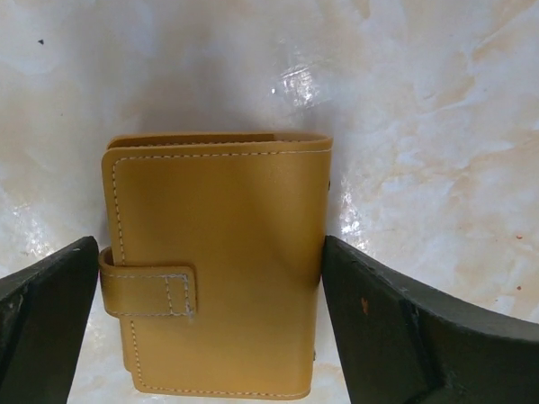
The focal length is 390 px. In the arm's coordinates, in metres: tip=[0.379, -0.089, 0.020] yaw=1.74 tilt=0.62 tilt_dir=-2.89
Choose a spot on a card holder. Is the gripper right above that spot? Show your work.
Card holder: pixel (217, 194)
Going straight down, the gripper lands at: (208, 244)
Gap right in the picture ≈ 0.004 m
Gap up in the picture ≈ 0.025 m
Picture right, in the arm's axes = (cos(yaw), sin(yaw)) = (cos(1.74), sin(1.74)) = (-0.168, 0.986)
Picture up, in the arm's axes = (-sin(yaw), cos(yaw)) = (-0.986, -0.168)
Move = gap right × picture right + gap up × picture up = 0.004 × (-0.168, 0.986) + 0.025 × (-0.986, -0.168) = (-0.025, 0.000) m
Target = tip + move = (0.379, -0.089) + (-0.025, 0.000) = (0.354, -0.089) m
Distance to move = √((-0.025)² + 0.000²) = 0.025 m
Lined up (within 0.02 m)? 0.025 ≥ 0.02, so no
